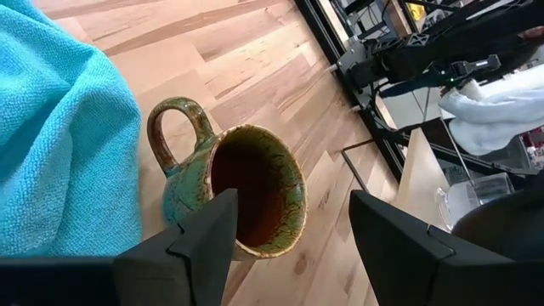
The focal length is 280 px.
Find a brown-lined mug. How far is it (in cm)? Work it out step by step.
Location: (240, 160)
Opposite edges: (156, 157), (306, 216)
Span in pixels = √((306 − 156)² + (216 − 157)²) = 161 px
Physical span ≈ 14.1 cm
Distance = focal length × physical span / span in pixels = 280 × 14.1 / 161 = 24.5 cm
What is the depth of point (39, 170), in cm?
17.4
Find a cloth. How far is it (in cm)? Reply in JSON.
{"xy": [70, 113], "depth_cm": 19.1}
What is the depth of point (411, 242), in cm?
6.6
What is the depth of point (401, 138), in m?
0.641
